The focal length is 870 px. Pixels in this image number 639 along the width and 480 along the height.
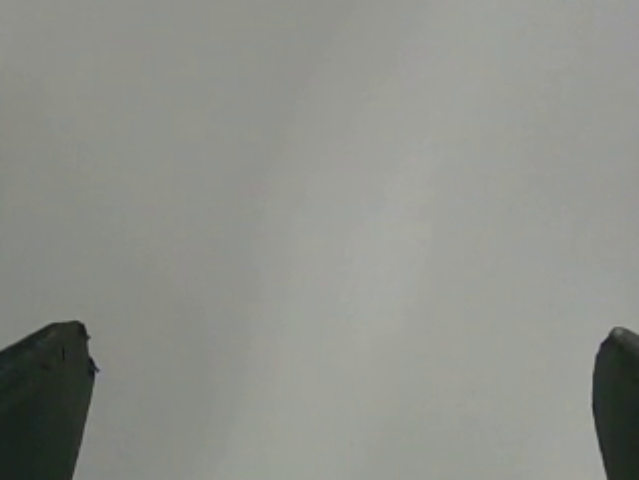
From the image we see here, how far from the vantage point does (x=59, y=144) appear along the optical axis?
14.63 inches

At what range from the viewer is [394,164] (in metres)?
0.442

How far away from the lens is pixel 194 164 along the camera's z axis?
0.395m

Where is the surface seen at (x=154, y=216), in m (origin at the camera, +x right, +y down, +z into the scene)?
(-0.072, -0.010, 0.379)

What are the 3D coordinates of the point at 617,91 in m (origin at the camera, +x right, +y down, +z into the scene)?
(0.182, -0.090, 0.527)

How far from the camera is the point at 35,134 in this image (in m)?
0.369

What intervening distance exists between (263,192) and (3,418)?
0.295 m

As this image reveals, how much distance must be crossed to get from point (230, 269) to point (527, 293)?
6.37 inches

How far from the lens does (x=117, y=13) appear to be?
40.2 centimetres

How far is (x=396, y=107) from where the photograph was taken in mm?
453

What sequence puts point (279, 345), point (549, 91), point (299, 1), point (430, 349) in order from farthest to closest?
point (549, 91) > point (299, 1) > point (430, 349) > point (279, 345)

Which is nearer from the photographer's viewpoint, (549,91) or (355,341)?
(355,341)

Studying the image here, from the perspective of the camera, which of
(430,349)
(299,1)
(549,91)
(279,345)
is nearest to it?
(279,345)

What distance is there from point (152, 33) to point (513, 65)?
209 millimetres

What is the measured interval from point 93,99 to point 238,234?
87 mm

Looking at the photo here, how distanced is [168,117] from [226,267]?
74 millimetres

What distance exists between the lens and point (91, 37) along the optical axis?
1.290 ft

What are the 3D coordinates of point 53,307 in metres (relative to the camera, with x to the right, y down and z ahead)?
(-0.106, 0.027, 0.350)

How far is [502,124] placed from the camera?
0.481 m

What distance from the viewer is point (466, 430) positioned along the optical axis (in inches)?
16.23

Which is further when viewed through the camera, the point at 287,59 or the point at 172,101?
the point at 287,59

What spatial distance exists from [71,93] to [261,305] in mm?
124

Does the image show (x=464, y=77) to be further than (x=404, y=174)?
Yes
